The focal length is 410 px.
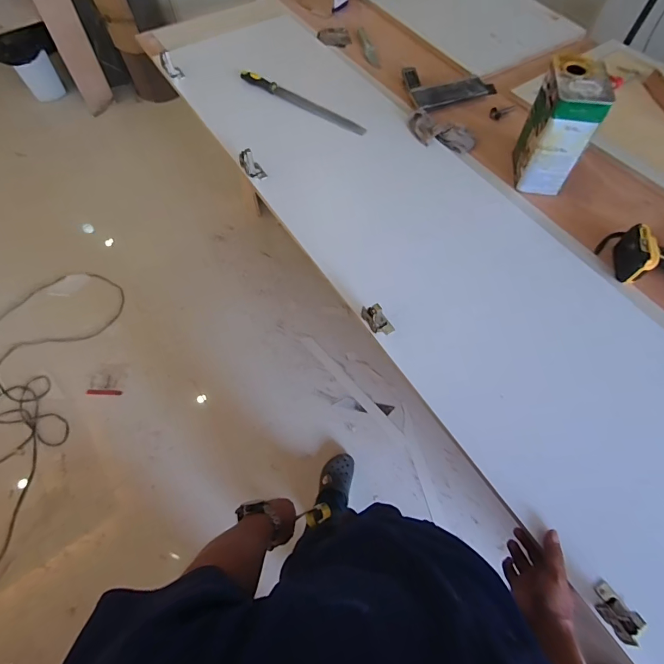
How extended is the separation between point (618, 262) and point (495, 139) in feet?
1.502

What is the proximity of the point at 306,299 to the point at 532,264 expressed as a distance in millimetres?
916

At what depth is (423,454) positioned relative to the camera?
143.9cm

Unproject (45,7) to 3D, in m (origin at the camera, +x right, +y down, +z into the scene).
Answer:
(-1.408, -1.592, 2.001)

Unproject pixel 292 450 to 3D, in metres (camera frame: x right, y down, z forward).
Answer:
(-0.145, 0.427, 1.473)

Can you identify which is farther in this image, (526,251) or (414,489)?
(414,489)

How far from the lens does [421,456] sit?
1.437 metres

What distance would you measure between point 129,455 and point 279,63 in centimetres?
137.0

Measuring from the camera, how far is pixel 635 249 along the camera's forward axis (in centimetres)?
80.4

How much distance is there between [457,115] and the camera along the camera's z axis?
1.136m

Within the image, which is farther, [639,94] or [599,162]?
[639,94]

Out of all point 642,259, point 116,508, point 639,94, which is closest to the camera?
point 642,259

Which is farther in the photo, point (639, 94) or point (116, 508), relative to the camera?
point (116, 508)

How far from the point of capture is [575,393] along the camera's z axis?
3.064ft

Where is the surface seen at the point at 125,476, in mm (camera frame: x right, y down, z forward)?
(-736, 515, 1455)

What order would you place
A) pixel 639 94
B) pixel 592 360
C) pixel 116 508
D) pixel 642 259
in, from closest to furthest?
pixel 642 259 → pixel 592 360 → pixel 639 94 → pixel 116 508

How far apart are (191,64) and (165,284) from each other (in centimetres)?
95.5

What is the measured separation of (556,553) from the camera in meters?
0.590

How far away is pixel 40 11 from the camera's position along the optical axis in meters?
2.008

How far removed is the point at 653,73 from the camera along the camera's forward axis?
1123 mm

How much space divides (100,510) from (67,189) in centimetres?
167.8

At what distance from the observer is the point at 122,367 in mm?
1621

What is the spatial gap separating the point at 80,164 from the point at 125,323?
44.63 inches
